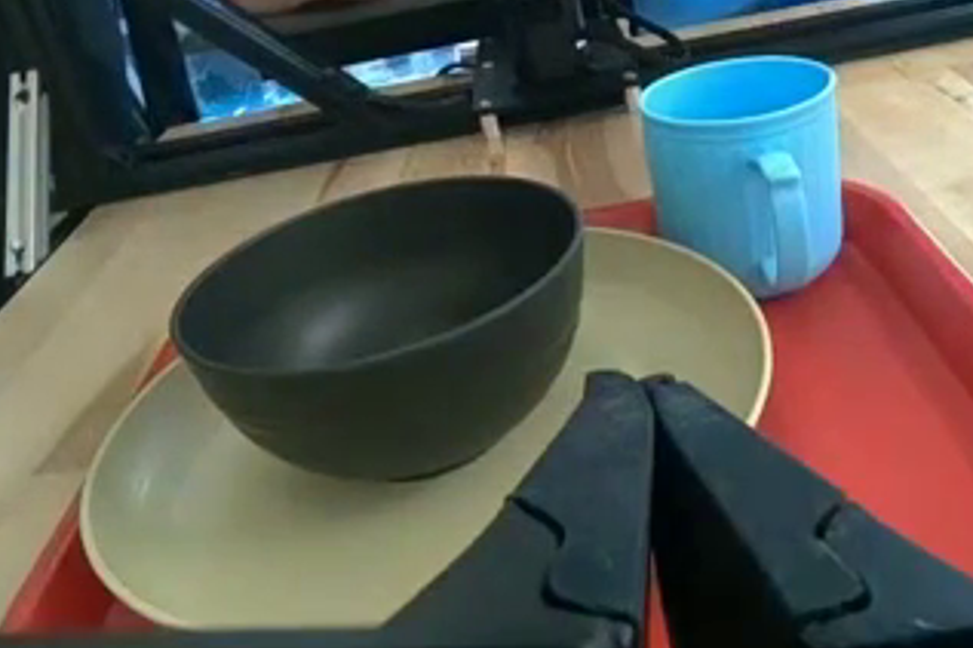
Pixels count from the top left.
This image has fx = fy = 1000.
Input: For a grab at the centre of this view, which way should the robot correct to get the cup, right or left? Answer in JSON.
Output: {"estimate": "right"}
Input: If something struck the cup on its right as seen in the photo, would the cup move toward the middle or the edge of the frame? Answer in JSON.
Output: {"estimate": "the middle"}
